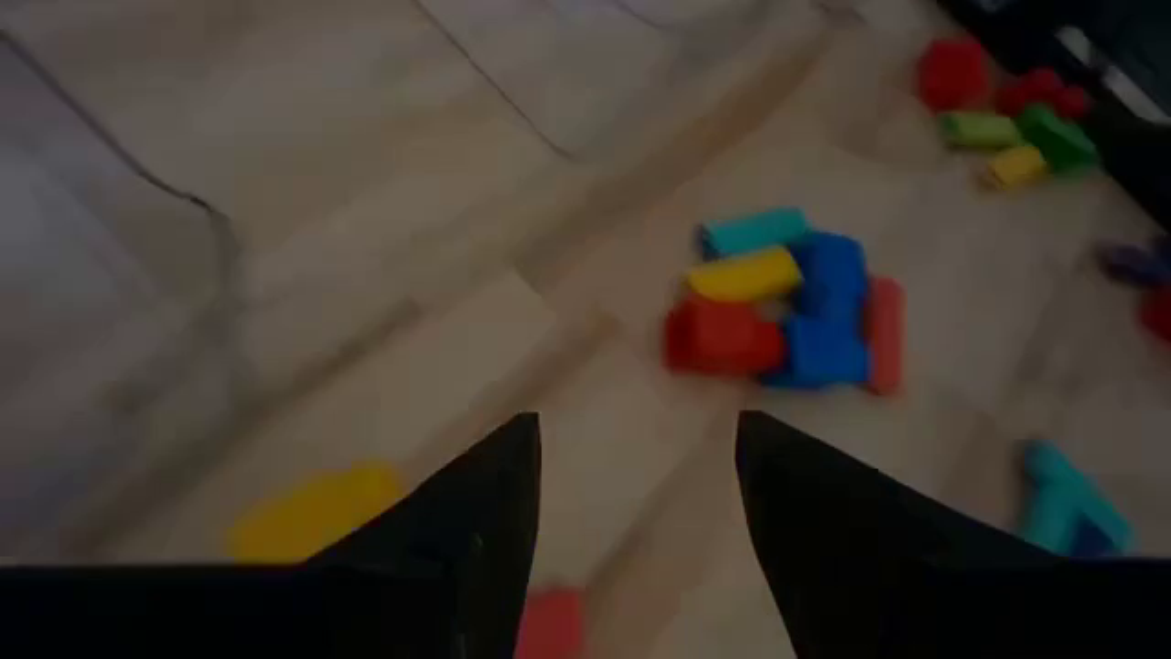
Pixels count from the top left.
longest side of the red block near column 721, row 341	6.3 cm
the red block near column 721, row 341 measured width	3.6 cm
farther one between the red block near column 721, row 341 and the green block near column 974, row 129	the green block
